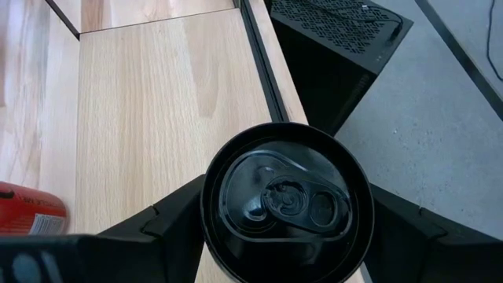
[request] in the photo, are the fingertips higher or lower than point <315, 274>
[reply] Higher.
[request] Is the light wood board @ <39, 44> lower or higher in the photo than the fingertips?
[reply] Higher.
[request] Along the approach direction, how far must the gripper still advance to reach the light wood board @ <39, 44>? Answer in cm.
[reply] ~28.3 cm.
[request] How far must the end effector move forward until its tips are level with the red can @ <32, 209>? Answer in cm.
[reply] ~8.7 cm.
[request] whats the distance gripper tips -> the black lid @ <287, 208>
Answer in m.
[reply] ~0.038 m.
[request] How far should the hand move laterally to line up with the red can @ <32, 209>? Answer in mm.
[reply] Left by 202 mm.
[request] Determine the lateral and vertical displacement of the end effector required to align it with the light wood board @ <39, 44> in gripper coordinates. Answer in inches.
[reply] Left by 12.3 in, up by 2.4 in.
